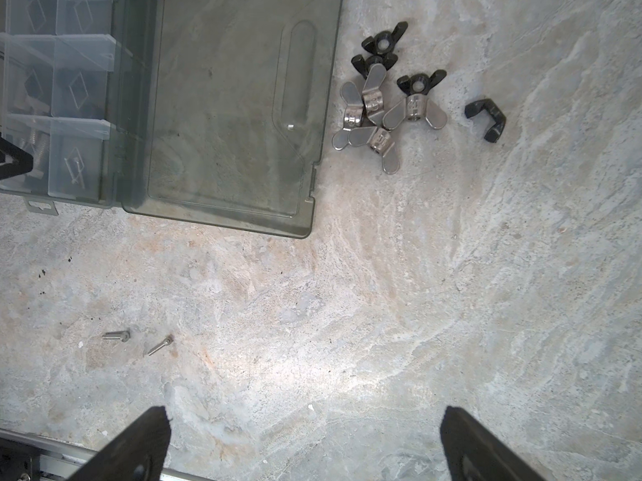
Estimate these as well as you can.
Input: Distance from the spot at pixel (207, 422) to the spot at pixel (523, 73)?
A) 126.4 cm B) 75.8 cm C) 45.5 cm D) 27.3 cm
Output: C) 45.5 cm
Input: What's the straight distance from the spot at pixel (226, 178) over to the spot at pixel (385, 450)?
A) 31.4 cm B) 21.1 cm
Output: A) 31.4 cm
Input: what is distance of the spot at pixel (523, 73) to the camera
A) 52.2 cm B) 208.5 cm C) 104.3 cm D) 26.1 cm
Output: D) 26.1 cm
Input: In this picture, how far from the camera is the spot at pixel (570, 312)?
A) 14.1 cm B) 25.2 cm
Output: B) 25.2 cm
